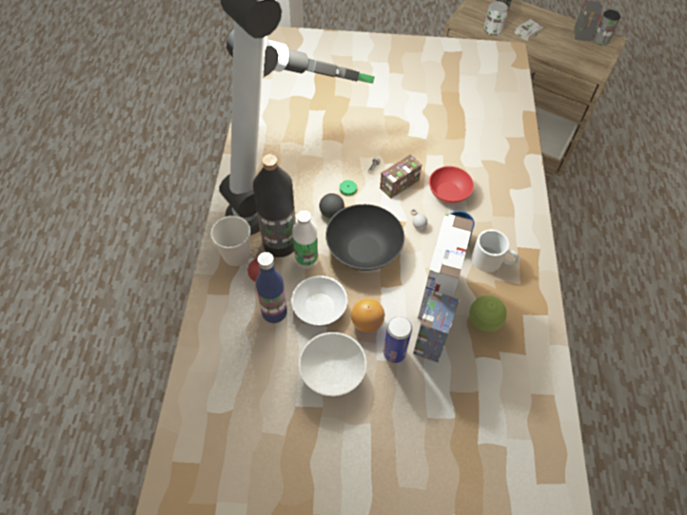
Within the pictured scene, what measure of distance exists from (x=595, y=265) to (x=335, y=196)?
4.702ft

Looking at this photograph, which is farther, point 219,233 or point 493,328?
point 219,233

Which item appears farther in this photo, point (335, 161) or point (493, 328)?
point (335, 161)

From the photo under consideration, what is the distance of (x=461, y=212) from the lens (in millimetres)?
1505

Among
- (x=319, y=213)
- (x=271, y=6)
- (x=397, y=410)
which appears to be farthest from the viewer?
(x=319, y=213)

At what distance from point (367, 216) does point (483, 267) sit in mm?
316

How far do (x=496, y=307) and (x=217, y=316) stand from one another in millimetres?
638

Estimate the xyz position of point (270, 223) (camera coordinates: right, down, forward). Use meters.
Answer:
(-0.166, -0.077, 1.402)

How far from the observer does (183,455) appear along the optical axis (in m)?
1.259

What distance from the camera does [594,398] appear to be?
2.192 m

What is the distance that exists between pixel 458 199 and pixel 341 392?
626mm

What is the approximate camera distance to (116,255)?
249.2 centimetres

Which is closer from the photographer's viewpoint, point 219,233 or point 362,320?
point 362,320

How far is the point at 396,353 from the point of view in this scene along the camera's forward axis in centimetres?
132.6

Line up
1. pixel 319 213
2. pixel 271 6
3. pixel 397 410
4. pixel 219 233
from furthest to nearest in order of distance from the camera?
1. pixel 319 213
2. pixel 219 233
3. pixel 397 410
4. pixel 271 6

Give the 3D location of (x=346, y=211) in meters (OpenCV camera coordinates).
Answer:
(0.008, -0.116, 1.534)

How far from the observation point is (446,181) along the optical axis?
165.4 cm

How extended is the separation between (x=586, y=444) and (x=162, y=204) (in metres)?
1.908

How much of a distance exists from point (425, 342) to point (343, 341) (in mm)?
182

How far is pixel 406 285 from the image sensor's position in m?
1.483

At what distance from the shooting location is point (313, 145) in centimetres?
172.4

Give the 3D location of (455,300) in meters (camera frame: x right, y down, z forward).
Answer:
(0.236, 0.091, 1.291)

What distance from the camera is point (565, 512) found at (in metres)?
1.208
